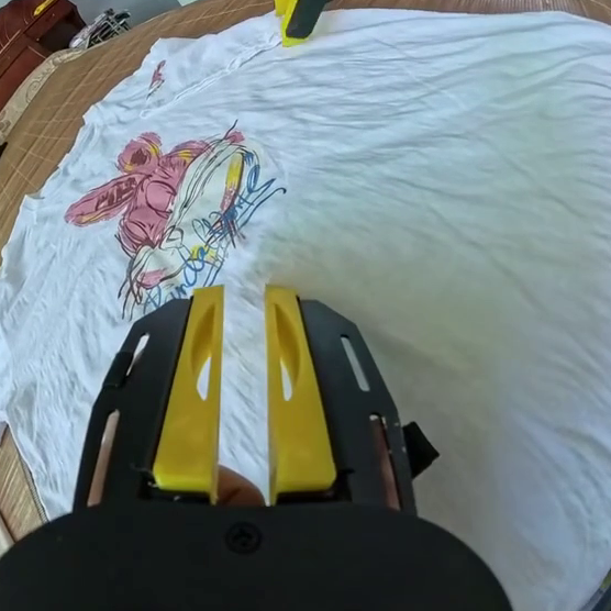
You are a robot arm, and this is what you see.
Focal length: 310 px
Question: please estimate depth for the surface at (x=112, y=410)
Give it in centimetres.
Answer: 6.7

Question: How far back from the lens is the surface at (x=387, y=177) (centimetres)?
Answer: 21.8

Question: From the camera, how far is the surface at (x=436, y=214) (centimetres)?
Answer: 19.2

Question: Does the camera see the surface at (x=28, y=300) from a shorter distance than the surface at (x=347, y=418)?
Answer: No.

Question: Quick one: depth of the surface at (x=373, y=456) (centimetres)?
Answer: 7.0

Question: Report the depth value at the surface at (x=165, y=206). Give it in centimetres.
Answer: 29.6

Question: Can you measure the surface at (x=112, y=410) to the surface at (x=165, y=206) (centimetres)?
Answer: 28.3

